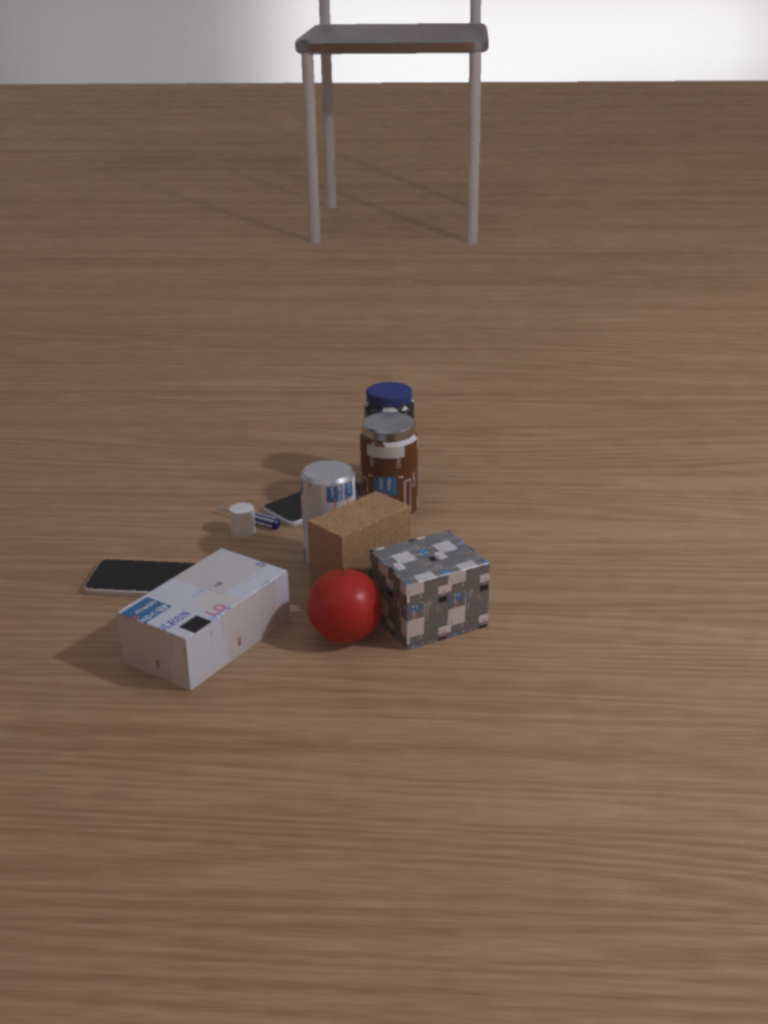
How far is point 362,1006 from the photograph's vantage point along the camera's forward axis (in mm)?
894

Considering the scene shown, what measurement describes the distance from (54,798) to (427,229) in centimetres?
218.8

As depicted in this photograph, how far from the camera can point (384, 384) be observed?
5.426 feet

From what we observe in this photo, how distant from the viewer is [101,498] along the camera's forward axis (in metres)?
1.669

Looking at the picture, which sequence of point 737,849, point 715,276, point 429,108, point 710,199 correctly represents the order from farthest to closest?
point 429,108 > point 710,199 > point 715,276 > point 737,849

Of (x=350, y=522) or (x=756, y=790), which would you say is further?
(x=350, y=522)

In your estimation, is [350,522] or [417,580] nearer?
[417,580]

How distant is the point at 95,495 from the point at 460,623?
0.611 m

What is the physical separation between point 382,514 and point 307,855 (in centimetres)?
47.1

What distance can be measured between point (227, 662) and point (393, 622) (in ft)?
0.615

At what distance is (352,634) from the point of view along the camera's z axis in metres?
1.303

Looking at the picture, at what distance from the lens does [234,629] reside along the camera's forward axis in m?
1.294

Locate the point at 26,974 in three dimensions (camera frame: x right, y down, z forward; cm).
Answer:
(-27.5, 35.5, 92.5)

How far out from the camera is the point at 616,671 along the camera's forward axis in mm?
1278

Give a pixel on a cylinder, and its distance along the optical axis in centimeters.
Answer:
(242, 519), 154.9 centimeters

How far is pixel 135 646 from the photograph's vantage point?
1281mm

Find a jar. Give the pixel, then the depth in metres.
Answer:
(390, 457), 1.549 metres

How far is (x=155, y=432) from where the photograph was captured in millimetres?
1876

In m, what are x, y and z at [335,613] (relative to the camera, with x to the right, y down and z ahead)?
(-0.052, 0.109, 1.291)
